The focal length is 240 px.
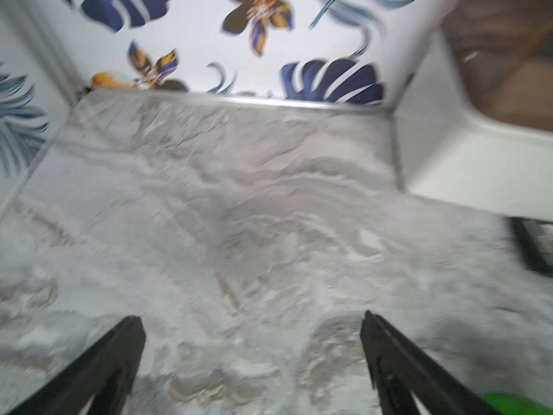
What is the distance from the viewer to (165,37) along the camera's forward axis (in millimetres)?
357

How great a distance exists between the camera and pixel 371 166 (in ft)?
1.195

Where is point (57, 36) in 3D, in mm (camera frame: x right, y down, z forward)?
(-350, -255, 331)

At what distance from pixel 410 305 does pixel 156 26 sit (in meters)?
0.500

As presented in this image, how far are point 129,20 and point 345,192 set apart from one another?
0.412m

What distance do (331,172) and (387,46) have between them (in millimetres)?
200

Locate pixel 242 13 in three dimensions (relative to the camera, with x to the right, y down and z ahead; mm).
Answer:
(-51, -268, 332)

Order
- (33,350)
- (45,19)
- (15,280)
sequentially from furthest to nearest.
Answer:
(45,19) > (15,280) > (33,350)

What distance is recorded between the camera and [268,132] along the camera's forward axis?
37.7 cm

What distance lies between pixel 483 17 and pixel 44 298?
1.888 feet

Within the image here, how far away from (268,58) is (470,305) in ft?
1.351

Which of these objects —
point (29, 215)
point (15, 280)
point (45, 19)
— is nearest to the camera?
point (15, 280)

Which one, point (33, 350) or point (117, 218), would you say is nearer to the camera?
point (33, 350)

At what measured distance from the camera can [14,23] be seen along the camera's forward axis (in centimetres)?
26.6

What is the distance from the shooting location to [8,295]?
22.7 centimetres

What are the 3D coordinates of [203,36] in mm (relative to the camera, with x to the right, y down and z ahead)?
(-118, -258, 357)

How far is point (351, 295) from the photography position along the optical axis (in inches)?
10.70

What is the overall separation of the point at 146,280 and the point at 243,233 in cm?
11.9

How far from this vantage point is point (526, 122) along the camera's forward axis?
0.738 feet

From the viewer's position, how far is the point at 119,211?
0.285m

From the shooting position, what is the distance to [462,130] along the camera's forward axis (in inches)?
10.01

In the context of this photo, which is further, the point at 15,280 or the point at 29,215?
the point at 29,215
